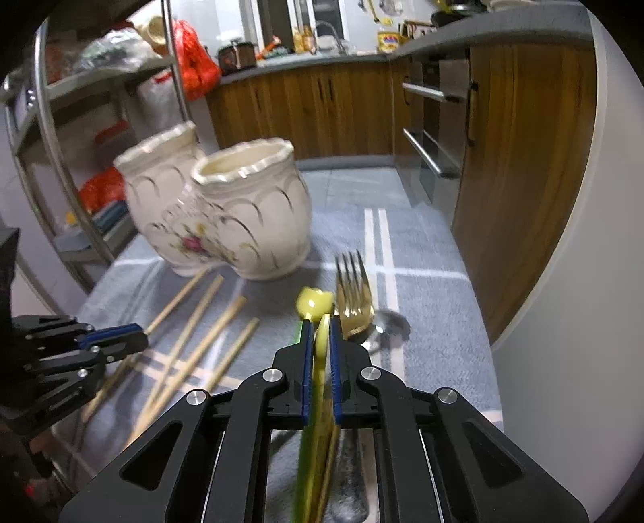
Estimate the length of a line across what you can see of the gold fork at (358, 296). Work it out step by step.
True span ≈ 2.5 cm
Opposite edges: (336, 300), (371, 294)
Span in the image = √((371 - 336)² + (300 - 294)²) = 36 px
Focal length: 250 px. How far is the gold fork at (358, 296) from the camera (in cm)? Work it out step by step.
Distance = focal length · true span / span in the image = 250 · 2.5 / 36 = 17.4 cm
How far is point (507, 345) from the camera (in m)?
0.188
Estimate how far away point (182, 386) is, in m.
0.140
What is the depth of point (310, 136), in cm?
144.1
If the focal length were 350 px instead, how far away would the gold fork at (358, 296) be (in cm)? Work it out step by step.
Distance = focal length · true span / span in the image = 350 · 2.5 / 36 = 24.3 cm
